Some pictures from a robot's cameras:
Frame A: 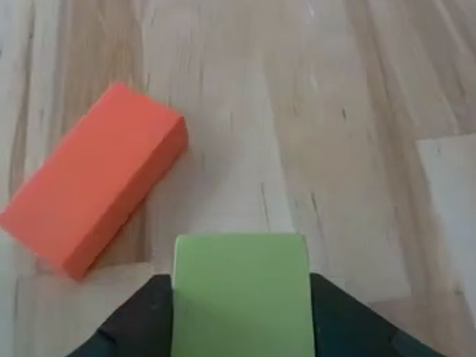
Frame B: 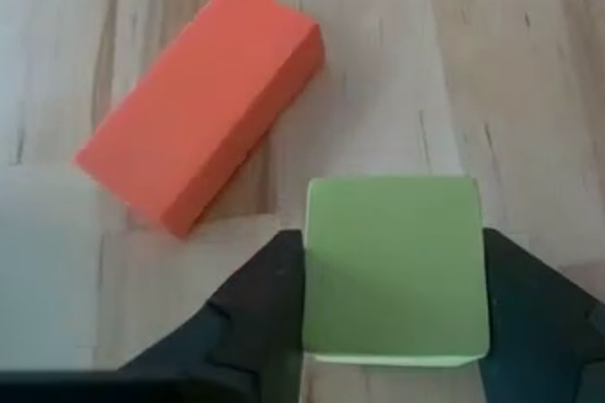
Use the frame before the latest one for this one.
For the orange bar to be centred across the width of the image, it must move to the right.
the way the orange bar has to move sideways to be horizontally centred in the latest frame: right.
